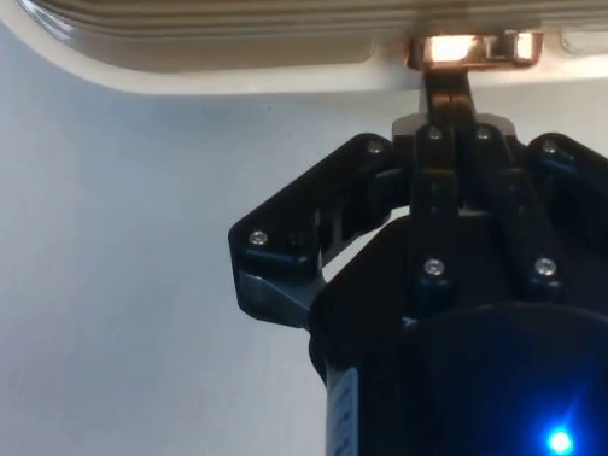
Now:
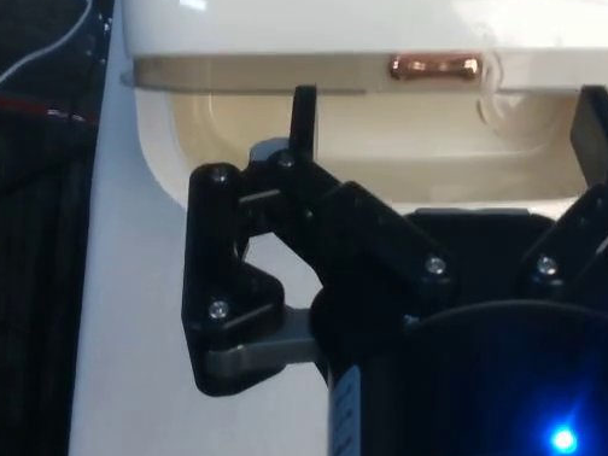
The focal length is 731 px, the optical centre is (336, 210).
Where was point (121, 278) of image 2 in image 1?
[25, 209]
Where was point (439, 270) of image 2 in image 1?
moved
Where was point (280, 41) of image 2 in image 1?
out of view
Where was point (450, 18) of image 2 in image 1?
out of view
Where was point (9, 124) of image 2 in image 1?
out of view
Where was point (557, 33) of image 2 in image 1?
out of view
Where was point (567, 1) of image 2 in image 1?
out of view
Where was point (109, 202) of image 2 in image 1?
out of view
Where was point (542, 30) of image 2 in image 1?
out of view
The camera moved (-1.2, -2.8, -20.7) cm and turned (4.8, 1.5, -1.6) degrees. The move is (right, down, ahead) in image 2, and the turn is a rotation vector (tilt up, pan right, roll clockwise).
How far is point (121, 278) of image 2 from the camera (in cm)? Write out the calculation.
Match in image 1: (25, 209)
Lens distortion: small
Without the rotation = (25, 209) rotated by (-4.8, -1.5, 1.6) degrees = (0, 262)
Shift in x = 0 - 121 = -121 px
Pixels from centre = 0 - 336 = -336 px
Depth = (focal length * move right - pixels from centre * move ahead) / shift = (731 * (-1.2) - (-336) * (-20.7)) / (-121) = (-877.2 - 6955.2) / (-121) = -7832.4 / (-121) = 64.7 cm
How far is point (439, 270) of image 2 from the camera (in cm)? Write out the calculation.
Match in image 1: it moved, so can't triangulate
Depth ~ 13.4 cm
